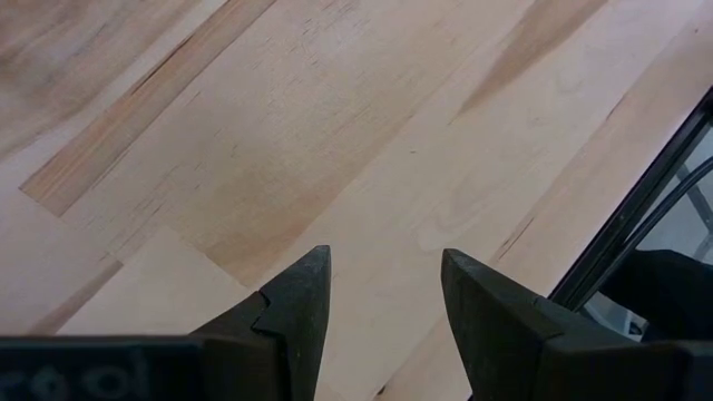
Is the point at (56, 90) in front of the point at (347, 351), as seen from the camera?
Yes
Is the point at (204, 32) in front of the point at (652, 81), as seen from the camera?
Yes
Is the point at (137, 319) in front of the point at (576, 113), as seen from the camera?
Yes
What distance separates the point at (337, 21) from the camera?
Approximately 15.6 cm
